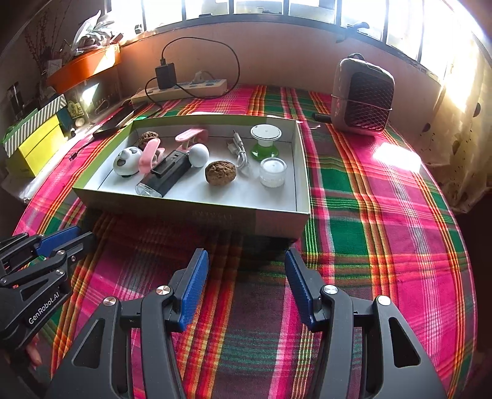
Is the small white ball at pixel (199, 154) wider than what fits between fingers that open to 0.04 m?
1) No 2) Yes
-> 1) No
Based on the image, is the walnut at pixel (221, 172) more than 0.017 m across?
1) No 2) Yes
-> 2) Yes
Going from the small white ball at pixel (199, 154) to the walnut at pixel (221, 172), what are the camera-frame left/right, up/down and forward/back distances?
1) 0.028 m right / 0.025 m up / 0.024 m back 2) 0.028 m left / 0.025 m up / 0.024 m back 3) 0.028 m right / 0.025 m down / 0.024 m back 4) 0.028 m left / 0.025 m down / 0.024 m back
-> 3) 0.028 m right / 0.025 m down / 0.024 m back
